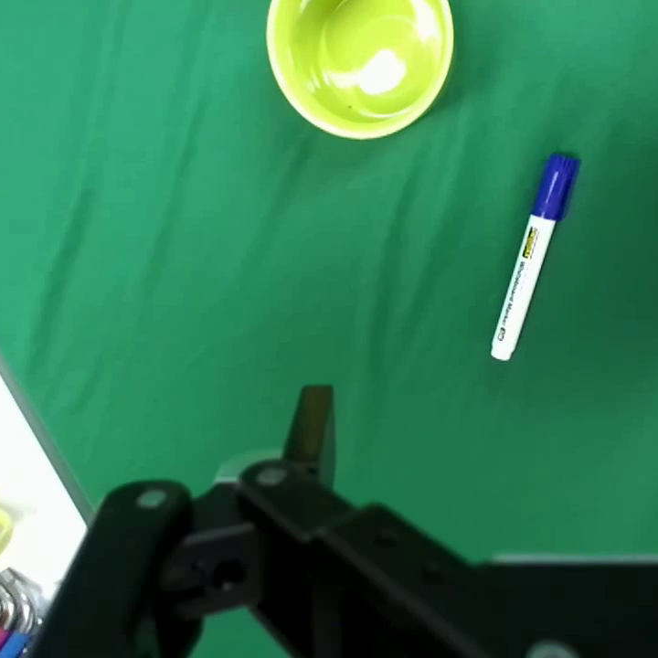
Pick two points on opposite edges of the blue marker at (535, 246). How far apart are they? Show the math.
True size ≈ 13.1 cm
Opposite edges: (497, 358), (566, 156)
Size in the image = sqrt((566 - 497)^2 + (358 - 156)^2) = 213 px
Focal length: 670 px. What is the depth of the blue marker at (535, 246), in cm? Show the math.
Distance from the camera = focal length * true size / size in the image = 670 * 13.1 / 213 = 41.2 cm
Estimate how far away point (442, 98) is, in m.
0.40
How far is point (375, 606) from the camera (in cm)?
8.5
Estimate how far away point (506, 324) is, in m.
0.42
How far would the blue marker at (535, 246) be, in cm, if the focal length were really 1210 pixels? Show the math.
Distance from the camera = focal length * true size / size in the image = 1210 * 13.1 / 213 = 74.4 cm
